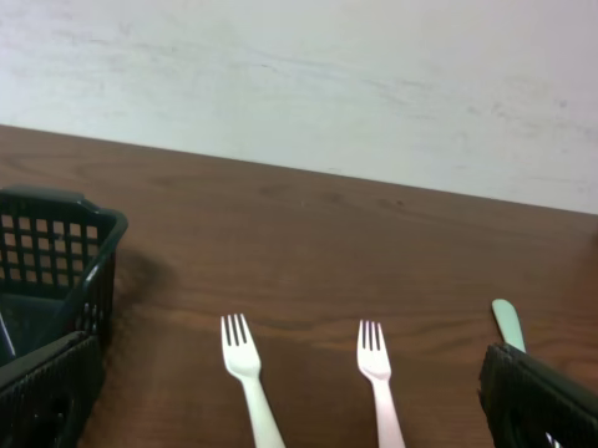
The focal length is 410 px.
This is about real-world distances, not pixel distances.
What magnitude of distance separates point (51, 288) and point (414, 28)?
0.509 m

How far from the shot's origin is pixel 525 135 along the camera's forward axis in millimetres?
606

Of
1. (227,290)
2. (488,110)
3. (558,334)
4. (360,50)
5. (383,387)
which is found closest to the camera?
(383,387)

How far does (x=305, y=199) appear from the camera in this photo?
545 mm

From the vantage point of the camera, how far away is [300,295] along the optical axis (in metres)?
0.377

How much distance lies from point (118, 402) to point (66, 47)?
481 mm

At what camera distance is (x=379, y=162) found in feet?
2.050

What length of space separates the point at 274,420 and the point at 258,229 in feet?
0.762

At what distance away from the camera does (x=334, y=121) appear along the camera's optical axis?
1.938ft

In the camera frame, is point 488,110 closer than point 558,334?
No

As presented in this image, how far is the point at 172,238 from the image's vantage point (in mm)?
418

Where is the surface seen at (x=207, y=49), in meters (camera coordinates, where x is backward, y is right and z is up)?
(-0.529, -0.121, 0.232)

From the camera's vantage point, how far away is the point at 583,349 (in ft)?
1.248

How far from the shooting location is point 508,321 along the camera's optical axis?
1.281 feet

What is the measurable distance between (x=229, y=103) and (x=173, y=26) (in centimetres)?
12.0

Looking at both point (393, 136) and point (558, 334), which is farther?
point (393, 136)

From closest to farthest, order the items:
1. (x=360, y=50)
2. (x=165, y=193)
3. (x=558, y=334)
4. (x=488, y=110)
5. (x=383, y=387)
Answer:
(x=383, y=387) → (x=558, y=334) → (x=165, y=193) → (x=360, y=50) → (x=488, y=110)

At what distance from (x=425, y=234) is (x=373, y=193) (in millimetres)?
110

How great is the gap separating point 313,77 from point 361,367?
0.396 metres

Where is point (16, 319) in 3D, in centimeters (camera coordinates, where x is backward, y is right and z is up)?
(-29.2, -20.9, -7.1)

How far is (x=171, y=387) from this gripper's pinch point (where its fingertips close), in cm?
21.1

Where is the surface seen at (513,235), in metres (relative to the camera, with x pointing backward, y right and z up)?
(-0.558, 0.293, -0.016)

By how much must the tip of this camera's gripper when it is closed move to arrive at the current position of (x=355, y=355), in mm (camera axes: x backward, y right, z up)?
(-231, 48, -71)

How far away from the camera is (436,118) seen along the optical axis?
59.1 centimetres

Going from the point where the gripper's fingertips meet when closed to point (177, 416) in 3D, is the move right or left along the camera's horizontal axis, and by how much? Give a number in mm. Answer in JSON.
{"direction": "left", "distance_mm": 75}

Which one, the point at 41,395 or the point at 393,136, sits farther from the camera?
the point at 393,136

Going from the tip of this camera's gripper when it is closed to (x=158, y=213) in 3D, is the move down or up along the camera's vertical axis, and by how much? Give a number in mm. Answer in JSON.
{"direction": "up", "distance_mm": 47}
